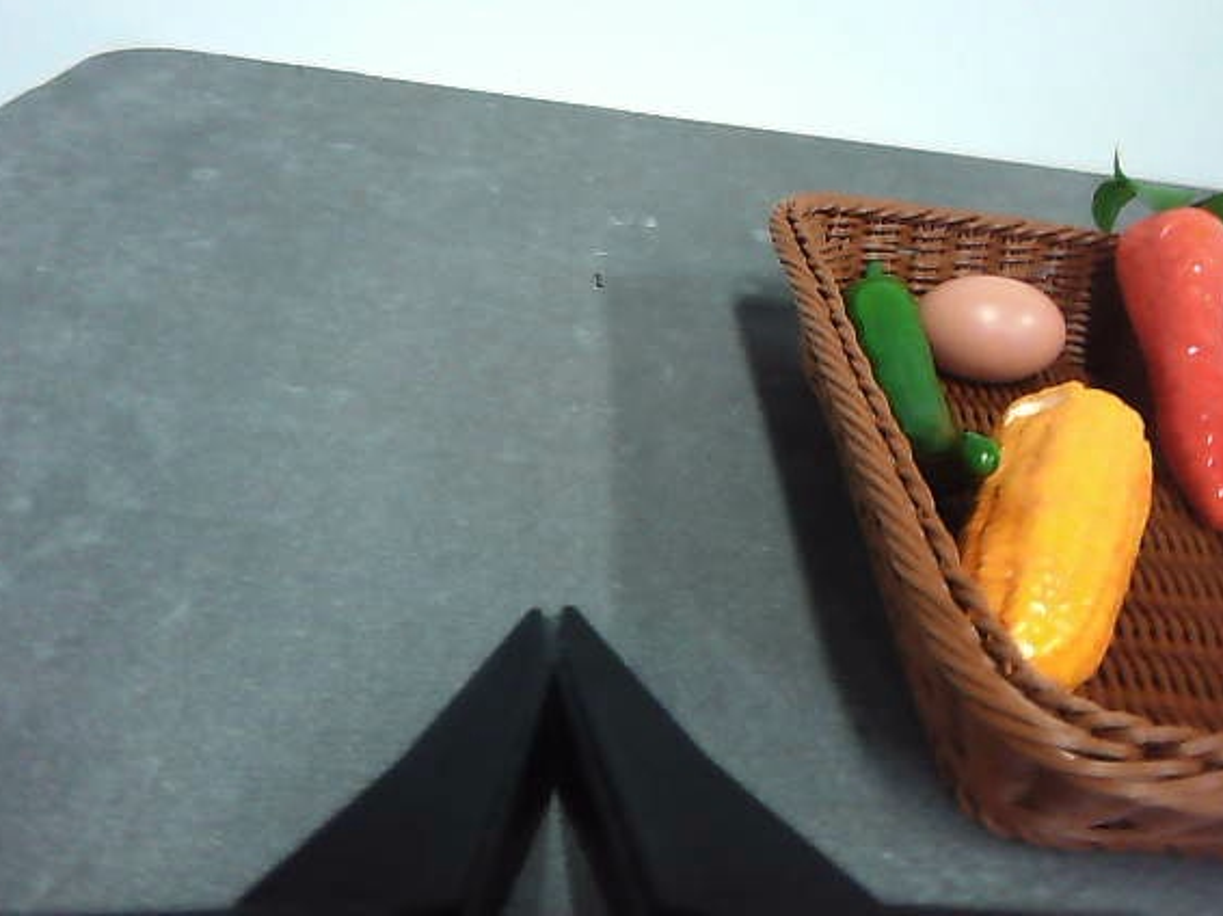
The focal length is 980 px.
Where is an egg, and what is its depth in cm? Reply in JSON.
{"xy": [992, 327], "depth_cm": 40.9}
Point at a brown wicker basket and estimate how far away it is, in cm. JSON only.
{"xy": [884, 506], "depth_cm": 25.8}
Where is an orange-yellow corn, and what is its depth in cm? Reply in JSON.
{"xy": [1062, 530], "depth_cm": 26.7}
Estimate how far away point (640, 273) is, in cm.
51.7
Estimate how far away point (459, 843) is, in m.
0.07
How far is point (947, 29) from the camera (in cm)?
71.2
